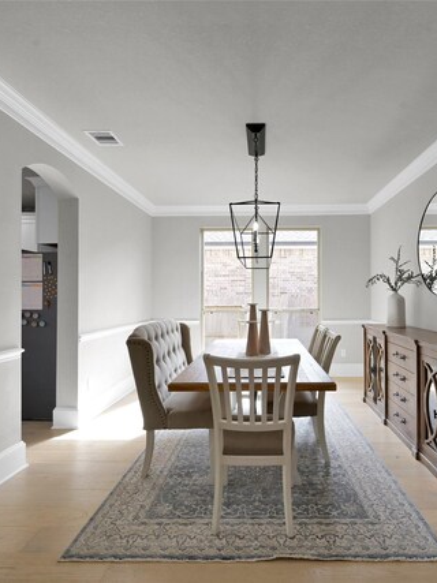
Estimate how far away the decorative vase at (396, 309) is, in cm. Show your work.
Edges: (396, 291), (396, 327)
True size: about 34.4 cm
Apparent size = 327 - 291 = 36 px
Focal length: about 450 px
Depth = focal length * true size / apparent size = 450 * 34.4 / 36 = 430.0 cm
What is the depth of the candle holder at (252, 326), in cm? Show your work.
Edges: (252, 302), (251, 356)
True size: about 36.1 cm
Apparent size = sqrt((252 - 251)^2 + (356 - 302)^2) = 54 px
Depth = focal length * true size / apparent size = 450 * 36.1 / 54 = 300.8 cm
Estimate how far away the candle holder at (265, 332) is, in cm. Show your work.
Edges: (265, 309), (265, 355)
True size: about 31.9 cm
Apparent size = 355 - 309 = 46 px
Depth = focal length * true size / apparent size = 450 * 31.9 / 46 = 312.1 cm
